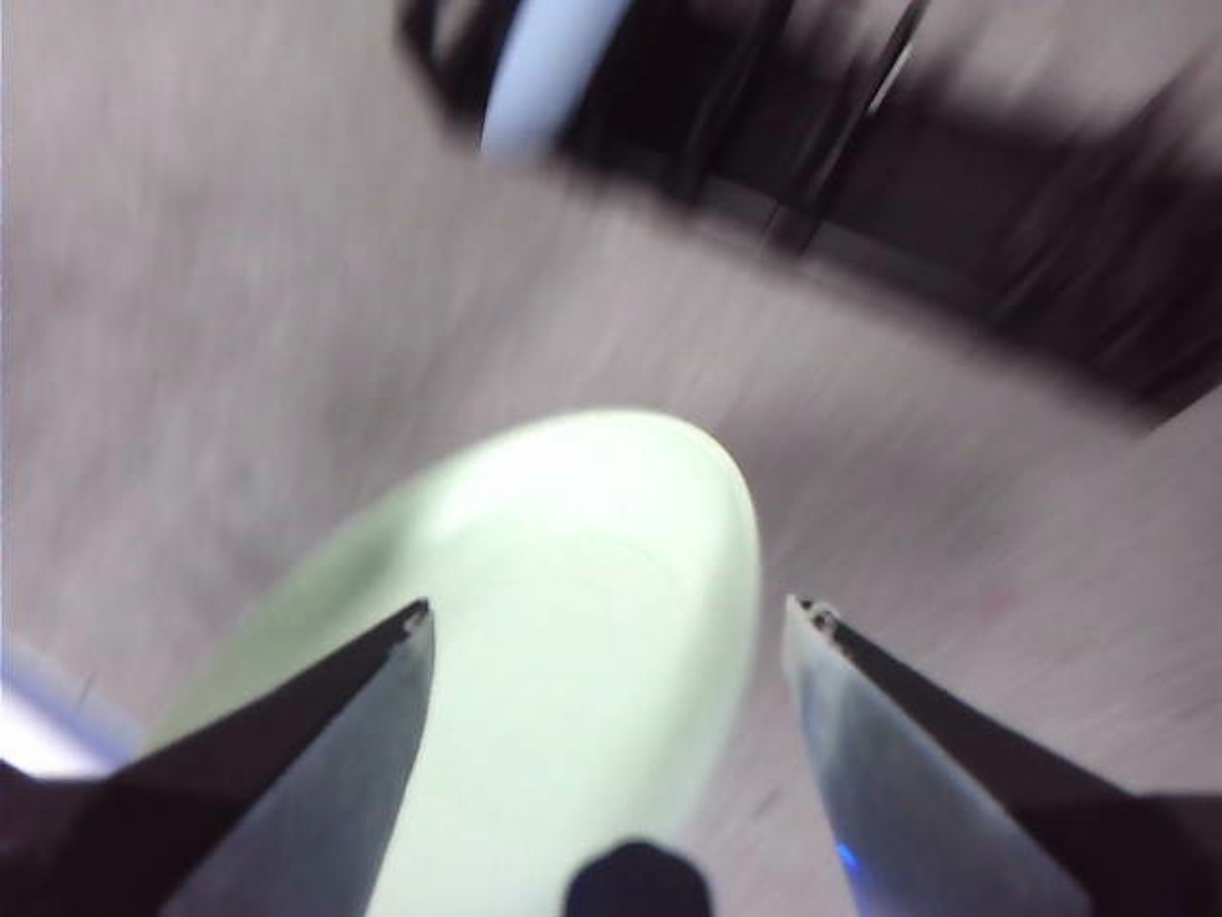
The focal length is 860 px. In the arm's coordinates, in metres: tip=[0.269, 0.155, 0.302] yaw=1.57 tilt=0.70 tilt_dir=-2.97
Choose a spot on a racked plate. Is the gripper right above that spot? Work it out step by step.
Racked plate: pixel (543, 77)
Where the gripper would land: (712, 714)
Offset right in the image ≈ -0.054 m
Offset up in the image ≈ 0.230 m
Image right, in the arm's axes = (cos(yaw), sin(yaw)) = (cos(1.57), sin(1.57)) = (0.001, 1.000)
Image up, in the arm's axes = (-sin(yaw), cos(yaw)) = (-1.000, 0.001)
Move = offset right · image right + offset up · image up = -0.054 · (0.001, 1.000) + 0.230 · (-1.000, 0.001) = (-0.230, -0.054) m
Goal = tip + move = (0.269, 0.155) + (-0.230, -0.054) = (0.039, 0.101) m
Distance to move = √((-0.230)² + (-0.054)²) = 0.236 m
Lined up (within 0.02 m)? 0.236 ≥ 0.02, so no
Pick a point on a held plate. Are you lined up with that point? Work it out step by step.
Held plate: pixel (575, 633)
Where the gripper would land: (712, 714)
Offset right in the image ≈ -0.039 m
Offset up in the image ≈ 0.021 m
Image right, in the arm's axes = (cos(yaw), sin(yaw)) = (cos(1.57), sin(1.57)) = (0.001, 1.000)
Image up, in the arm's axes = (-sin(yaw), cos(yaw)) = (-1.000, 0.001)
Move = offset right · image right + offset up · image up = -0.039 · (0.001, 1.000) + 0.021 · (-1.000, 0.001) = (-0.021, -0.039) m
Goal = tip + move = (0.269, 0.155) + (-0.021, -0.039) = (0.248, 0.116) m
Distance to move = √((-0.021)² + (-0.039)²) = 0.044 m
Lined up (within 0.02 m)? 0.044 ≥ 0.02, so no
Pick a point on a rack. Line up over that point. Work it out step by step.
Rack: pixel (915, 172)
Where the gripper would land: (712, 714)
Offset right in the image ≈ 0.106 m
Offset up in the image ≈ 0.258 m
Image right, in the arm's axes = (cos(yaw), sin(yaw)) = (cos(1.57), sin(1.57)) = (0.001, 1.000)
Image up, in the arm's axes = (-sin(yaw), cos(yaw)) = (-1.000, 0.001)
Move = offset right · image right + offset up · image up = 0.106 · (0.001, 1.000) + 0.258 · (-1.000, 0.001) = (-0.258, 0.106) m
Goal = tip + move = (0.269, 0.155) + (-0.258, 0.106) = (0.011, 0.261) m
Distance to move = √((-0.258)² + 0.106²) = 0.279 m
Lined up already (within 0.02 m)? 0.279 ≥ 0.02, so no
